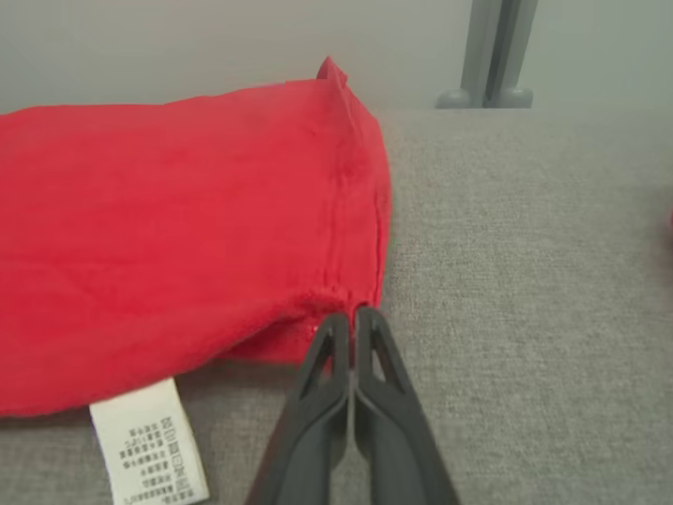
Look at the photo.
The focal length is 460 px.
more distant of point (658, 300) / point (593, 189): point (593, 189)
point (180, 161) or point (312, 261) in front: point (312, 261)
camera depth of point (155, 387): 131 millimetres
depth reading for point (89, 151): 229 millimetres
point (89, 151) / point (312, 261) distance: 136 millimetres
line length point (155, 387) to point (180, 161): 124 millimetres
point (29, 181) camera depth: 214 millimetres
